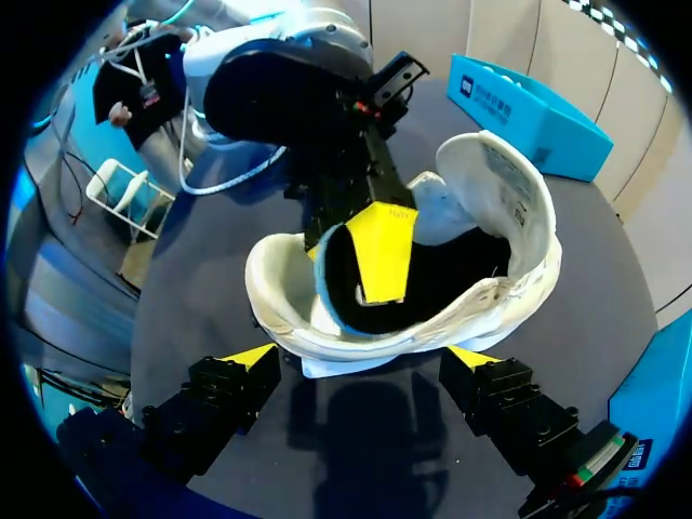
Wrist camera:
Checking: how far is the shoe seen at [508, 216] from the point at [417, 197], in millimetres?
57
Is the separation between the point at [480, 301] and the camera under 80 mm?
no
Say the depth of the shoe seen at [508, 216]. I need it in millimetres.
95
